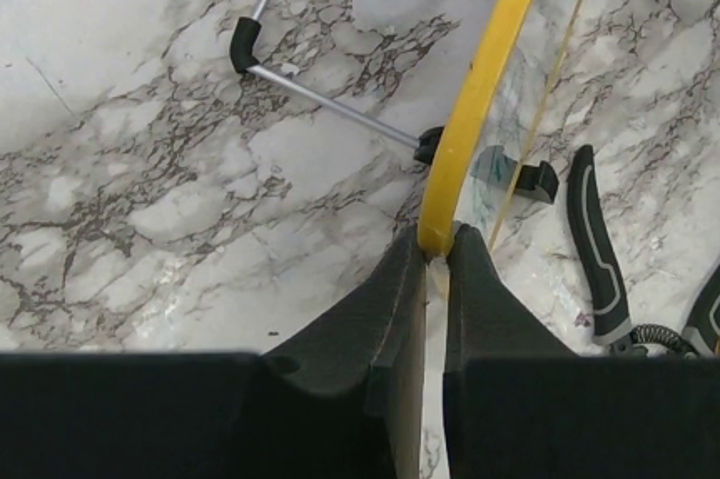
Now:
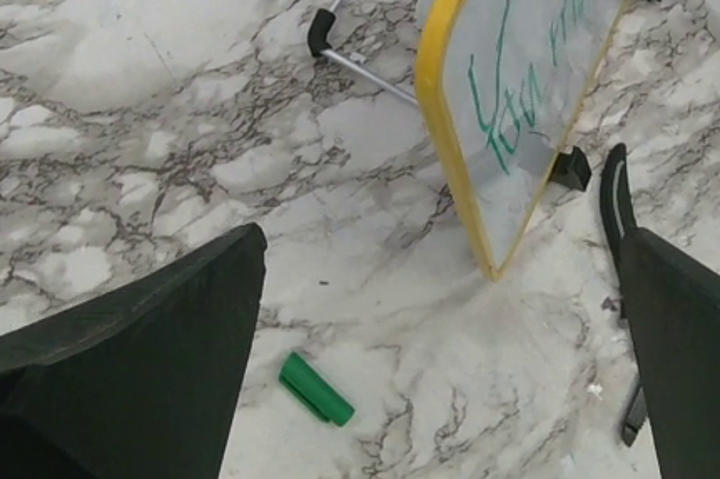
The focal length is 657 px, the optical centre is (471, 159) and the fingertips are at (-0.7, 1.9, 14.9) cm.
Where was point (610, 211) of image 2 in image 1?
[580, 222]
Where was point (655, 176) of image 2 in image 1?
[623, 176]
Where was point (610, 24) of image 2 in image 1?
[569, 9]
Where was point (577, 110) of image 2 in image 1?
[538, 111]
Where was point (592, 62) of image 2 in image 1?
[549, 52]
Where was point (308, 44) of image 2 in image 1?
[230, 58]
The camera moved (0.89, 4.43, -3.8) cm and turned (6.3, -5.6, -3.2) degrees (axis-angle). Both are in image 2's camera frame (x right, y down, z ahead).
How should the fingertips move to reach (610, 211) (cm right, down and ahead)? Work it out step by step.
Same point in image 1: (580, 222)
Lens distortion: small
Corrected for the turn = (580, 222) rotated by (-6.3, 5.6, 3.2) degrees = (644, 306)
Parallax in y = 306 - 211 = 95 px
Pixels from centre = 306 - 159 = 147 px
Depth = (focal length * move down - pixels from centre * move ahead) / parallax = (657 * 4.43 - 147 * (-3.8)) / 95 = (2910.51 - (-558.6)) / 95 = 3469.11 / 95 = 36.5 cm
Right of the camera = (x - centre x) * depth / focal length = (610 - 471) * 36.5 / 657 = 7.7 cm
Down from the camera = (y - centre y) * depth / focal length = (211 - 159) * 36.5 / 657 = 2.9 cm
Offset = (right, down, depth) - fingertips = (7.7, 2.9, 36.5) - (-0.7, 1.9, 14.9) = (8.4, 1.0, 21.6) cm
Would the fingertips close on that exact spot? no
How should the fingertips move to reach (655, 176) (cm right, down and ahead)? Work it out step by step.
Same point in image 1: (623, 176)
Lens distortion: small
Corrected for the turn = (623, 176) rotated by (-6.3, 5.6, 3.2) degrees = (691, 261)
Parallax in y = 261 - 176 = 85 px
Pixels from centre = 261 - 159 = 102 px
Depth = (focal length * move down - pixels from centre * move ahead) / parallax = (657 * 4.43 - 102 * (-3.8)) / 85 = (2910.51 - (-387.6)) / 85 = 3298.11 / 85 = 38.8 cm
Right of the camera = (x - centre x) * depth / focal length = (655 - 471) * 38.8 / 657 = 10.9 cm
Down from the camera = (y - centre y) * depth / focal length = (176 - 159) * 38.8 / 657 = 1.0 cm
Offset = (right, down, depth) - fingertips = (10.9, 1.0, 38.8) - (-0.7, 1.9, 14.9) = (11.6, -0.9, 23.9) cm
Would the fingertips close on that exact spot? no
